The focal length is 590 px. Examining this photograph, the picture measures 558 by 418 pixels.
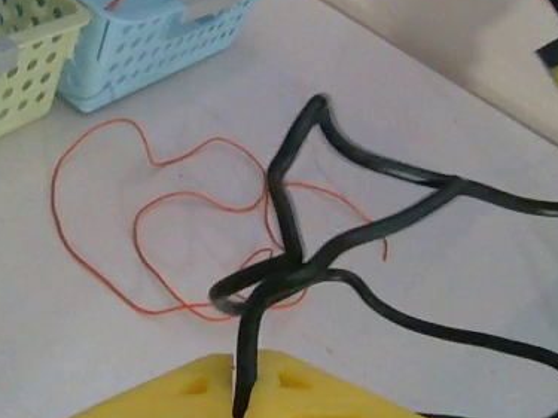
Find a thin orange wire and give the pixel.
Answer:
[94,271]

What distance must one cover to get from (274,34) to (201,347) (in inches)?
14.46

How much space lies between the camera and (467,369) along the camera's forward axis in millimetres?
377

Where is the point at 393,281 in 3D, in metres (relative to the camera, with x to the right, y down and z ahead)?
(0.076, 0.048, 0.403)

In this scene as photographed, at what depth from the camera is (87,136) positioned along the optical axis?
0.37 meters

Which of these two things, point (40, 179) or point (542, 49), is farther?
point (40, 179)

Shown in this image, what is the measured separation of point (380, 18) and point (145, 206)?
1.503 ft

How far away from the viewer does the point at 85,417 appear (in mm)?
72

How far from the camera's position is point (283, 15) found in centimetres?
62.0

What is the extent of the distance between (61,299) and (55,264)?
0.02 metres

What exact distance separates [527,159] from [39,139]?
480mm

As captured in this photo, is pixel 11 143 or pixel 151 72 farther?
pixel 151 72

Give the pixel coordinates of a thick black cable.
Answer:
(409,213)

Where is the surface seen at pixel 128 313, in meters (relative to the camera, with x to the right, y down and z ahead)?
(-0.078, 0.054, 0.301)

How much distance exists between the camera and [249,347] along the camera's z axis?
0.299 ft

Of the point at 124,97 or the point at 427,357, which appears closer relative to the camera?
the point at 427,357

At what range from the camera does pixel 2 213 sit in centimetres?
30.7

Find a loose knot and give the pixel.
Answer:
(276, 275)

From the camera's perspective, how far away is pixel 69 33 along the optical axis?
1.041ft

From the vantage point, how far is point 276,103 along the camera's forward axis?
0.49 metres
